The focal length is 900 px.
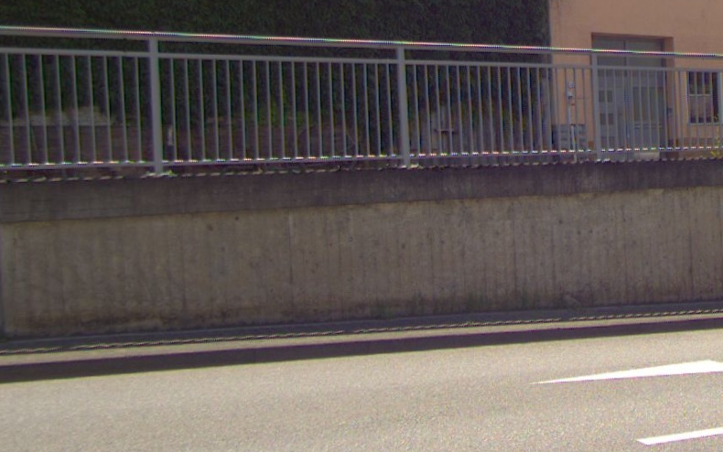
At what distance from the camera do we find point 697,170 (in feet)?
35.3

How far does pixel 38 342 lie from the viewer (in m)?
8.18

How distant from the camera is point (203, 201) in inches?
355

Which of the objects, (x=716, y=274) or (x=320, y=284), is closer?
(x=320, y=284)

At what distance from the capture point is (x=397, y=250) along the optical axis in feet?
31.9

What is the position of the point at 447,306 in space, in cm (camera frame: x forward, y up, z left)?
(981, -84, -94)

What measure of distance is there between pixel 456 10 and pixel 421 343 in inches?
386

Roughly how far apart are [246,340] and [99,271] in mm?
1628

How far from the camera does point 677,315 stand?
9.55 m

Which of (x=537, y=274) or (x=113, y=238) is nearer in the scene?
(x=113, y=238)

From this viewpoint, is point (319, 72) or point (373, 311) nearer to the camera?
point (373, 311)

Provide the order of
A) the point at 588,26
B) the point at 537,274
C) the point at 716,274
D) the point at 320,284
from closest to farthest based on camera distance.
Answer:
the point at 320,284 → the point at 537,274 → the point at 716,274 → the point at 588,26

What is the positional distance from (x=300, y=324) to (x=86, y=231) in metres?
2.05

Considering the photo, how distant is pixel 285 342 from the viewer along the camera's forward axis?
8.22 metres

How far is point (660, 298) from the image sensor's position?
1042cm

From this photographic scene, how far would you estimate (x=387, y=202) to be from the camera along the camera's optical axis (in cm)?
968

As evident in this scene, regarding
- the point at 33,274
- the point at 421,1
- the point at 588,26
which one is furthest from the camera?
the point at 588,26

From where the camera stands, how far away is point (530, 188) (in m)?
10.2

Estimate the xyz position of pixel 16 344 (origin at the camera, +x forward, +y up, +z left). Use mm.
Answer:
(8246, -921, 2742)

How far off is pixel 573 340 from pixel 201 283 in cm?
359

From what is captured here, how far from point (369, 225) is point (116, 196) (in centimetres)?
240

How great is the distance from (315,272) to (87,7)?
7.48m

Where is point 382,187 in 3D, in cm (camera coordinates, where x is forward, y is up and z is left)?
(954, 39, -24)
